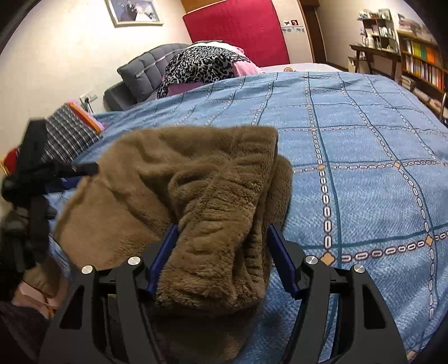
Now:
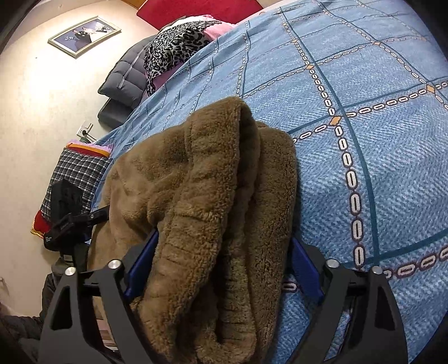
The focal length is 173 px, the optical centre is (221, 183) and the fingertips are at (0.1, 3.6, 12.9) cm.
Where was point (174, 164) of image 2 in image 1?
[218, 150]
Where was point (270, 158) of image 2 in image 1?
[280, 172]
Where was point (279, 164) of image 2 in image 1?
[285, 178]
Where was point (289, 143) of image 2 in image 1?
[291, 168]
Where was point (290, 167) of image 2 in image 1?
[290, 182]
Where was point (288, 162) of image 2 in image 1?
[289, 178]
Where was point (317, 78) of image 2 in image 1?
[316, 138]
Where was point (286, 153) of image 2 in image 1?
[289, 173]
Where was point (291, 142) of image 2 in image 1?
[292, 169]
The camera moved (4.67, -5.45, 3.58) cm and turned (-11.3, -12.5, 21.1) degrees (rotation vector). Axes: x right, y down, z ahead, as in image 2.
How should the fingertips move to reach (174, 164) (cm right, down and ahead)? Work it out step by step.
In image 1: (218, 150)
Lens distortion: small
Without the rotation = (218, 150) rotated by (11.3, 12.5, -21.1) degrees = (237, 109)
Shift in x = 237 − 174 = 63 px
Pixels from centre = 237 − 221 = 16 px
Depth = (focal length × move right − pixels from centre × move ahead) / shift = (173 × 4.67 − 16 × 3.58) / 63 = (807.91 − 57.28) / 63 = 750.63 / 63 = 11.9 cm
Right of the camera = (x − centre x) × depth / focal length = (174 − 221) × 11.9 / 173 = -3.2 cm
Down from the camera = (y − centre y) × depth / focal length = (164 − 183) × 11.9 / 173 = -1.3 cm
From the fingertips = (right, down, depth) − fingertips = (-3.2, -1.3, 11.9) − (0.1, 3.6, 12.9) = (-3.3, -4.9, -1.0) cm
If I closed now, would that point be between the fingertips? no
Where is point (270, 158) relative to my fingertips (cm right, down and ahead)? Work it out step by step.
In image 1: (280, 172)
Lens distortion: small
Without the rotation = (280, 172) rotated by (11.3, 12.5, -21.1) degrees = (313, 103)
Shift in y = 103 − 158 = -55 px
Pixels from centre = 103 − 183 = -80 px
Depth = (focal length × move down − pixels from centre × move ahead) / shift = (173 × (-5.45) − (-80) × 3.58) / (-55) = (-942.85 − (-286.4)) / (-55) = -656.45 / (-55) = 11.9 cm
Right of the camera = (x − centre x) × depth / focal length = (270 − 221) × 11.9 / 173 = 3.4 cm
Down from the camera = (y − centre y) × depth / focal length = (158 − 183) × 11.9 / 173 = -1.7 cm
From the fingertips = (right, down, depth) − fingertips = (3.4, -1.7, 11.9) − (0.1, 3.6, 12.9) = (3.3, -5.3, -1.0) cm
If I closed now, would that point be between the fingertips? no
